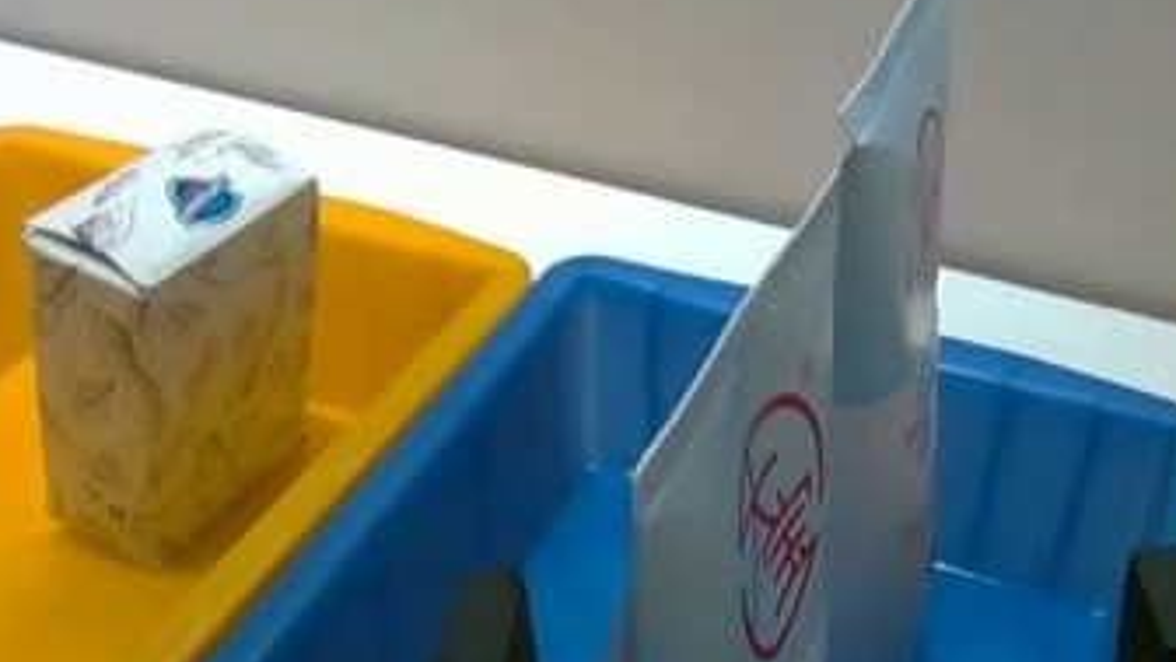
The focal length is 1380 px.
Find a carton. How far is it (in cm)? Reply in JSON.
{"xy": [173, 274], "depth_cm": 27.7}
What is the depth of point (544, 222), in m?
0.511
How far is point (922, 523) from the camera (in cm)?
28.7
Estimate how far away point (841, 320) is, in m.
0.234
